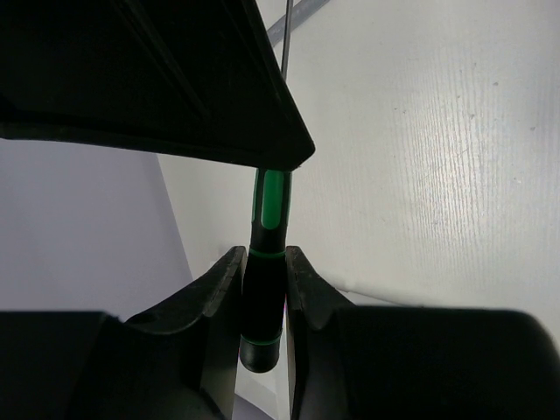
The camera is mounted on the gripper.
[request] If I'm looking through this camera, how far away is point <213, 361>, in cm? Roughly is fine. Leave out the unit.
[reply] 9
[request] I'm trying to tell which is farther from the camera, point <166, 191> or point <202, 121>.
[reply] point <166, 191>
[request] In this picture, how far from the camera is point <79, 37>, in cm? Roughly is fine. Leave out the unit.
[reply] 7
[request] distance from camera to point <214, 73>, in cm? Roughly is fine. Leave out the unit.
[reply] 8
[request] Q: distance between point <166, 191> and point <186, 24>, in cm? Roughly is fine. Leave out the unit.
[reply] 57
